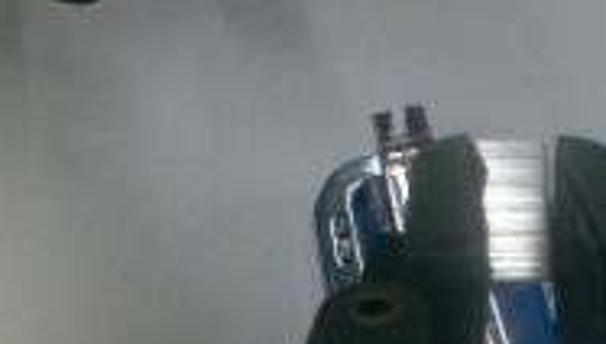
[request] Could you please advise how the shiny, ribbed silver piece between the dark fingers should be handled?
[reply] Please hold it with a gentle, steady grip so that it isn't bent or scratched.
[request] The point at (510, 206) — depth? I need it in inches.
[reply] 3.5 in
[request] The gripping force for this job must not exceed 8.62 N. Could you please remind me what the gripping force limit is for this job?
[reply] The gripping force limit is 8.62 N.
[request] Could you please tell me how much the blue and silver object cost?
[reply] Sorry, the photo can't show that.
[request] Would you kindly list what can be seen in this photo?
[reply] I can see dark gripper fingers, a ribbed silver piece between them, and a blue and shiny silver object on a plain grey surface.
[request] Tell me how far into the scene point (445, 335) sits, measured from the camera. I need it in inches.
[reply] 3.0 in
